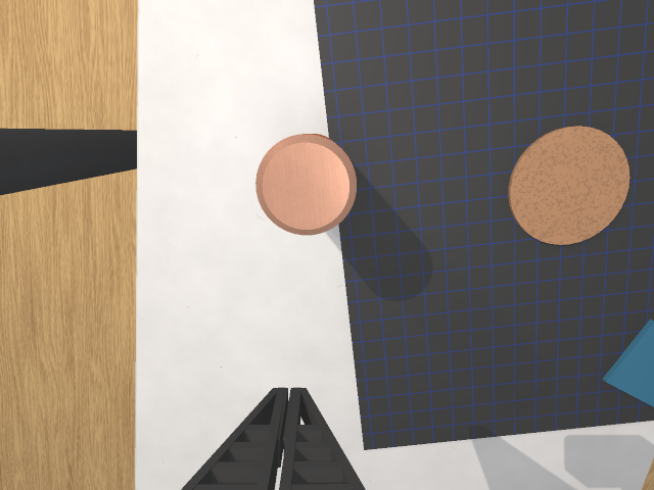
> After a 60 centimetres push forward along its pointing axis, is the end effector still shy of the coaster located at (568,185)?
No
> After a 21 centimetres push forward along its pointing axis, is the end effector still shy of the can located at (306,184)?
No
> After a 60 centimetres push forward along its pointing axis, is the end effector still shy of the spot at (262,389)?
No
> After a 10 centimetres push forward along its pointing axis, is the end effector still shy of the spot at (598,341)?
Yes
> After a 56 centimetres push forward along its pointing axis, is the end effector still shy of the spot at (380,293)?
No
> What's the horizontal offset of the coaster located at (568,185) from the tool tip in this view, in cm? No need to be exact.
21 centimetres to the right.
